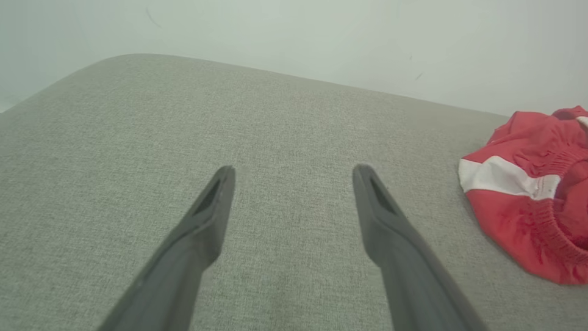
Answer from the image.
the spot at pixel (498, 185) depth value: 250 millimeters.
3D dist the spot at pixel (498, 185) to the spot at pixel (454, 64): 472 millimeters.
depth offset the spot at pixel (454, 64) relative to the spot at pixel (207, 76): 218 millimeters.
the spot at pixel (555, 127) depth (from camera): 254 millimeters.
the spot at pixel (484, 3) depth estimate: 560 millimeters.
point-to-point distance the spot at pixel (484, 3)–the spot at pixel (160, 0): 638 millimeters.
